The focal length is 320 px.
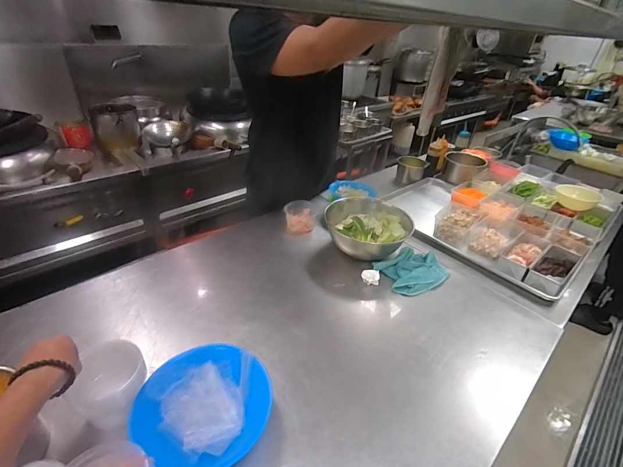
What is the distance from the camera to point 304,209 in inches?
44.61

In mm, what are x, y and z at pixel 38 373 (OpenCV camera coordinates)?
(-357, 183, 424)

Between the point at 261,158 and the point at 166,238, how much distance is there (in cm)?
114.9

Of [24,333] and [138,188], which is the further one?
[138,188]

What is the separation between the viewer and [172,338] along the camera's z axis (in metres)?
0.722

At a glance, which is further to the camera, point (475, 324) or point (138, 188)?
point (138, 188)

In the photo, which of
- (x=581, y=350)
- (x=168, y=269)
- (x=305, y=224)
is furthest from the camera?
(x=581, y=350)

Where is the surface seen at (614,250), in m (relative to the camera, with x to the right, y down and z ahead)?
(1.789, 0.101, 1.912)

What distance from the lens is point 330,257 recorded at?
0.991 m

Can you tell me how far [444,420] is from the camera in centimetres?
59.6

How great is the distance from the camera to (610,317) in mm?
1992

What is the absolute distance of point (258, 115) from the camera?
107.0 centimetres

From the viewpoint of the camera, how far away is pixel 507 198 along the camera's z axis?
130.5 cm

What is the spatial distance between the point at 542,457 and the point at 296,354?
4.302 feet

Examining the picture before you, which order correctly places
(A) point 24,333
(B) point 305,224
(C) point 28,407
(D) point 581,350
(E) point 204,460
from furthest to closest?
(D) point 581,350 > (B) point 305,224 > (A) point 24,333 > (E) point 204,460 > (C) point 28,407

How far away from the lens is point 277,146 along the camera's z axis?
3.590ft

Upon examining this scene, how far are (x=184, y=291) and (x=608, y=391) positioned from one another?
217.0 centimetres

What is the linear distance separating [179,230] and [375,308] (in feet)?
5.182

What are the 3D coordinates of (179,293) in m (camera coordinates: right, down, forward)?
(-0.340, 0.153, 0.834)

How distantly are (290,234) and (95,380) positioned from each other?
653mm

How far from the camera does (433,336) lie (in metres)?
0.748

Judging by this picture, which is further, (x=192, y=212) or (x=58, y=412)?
(x=192, y=212)

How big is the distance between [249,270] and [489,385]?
63.2 cm
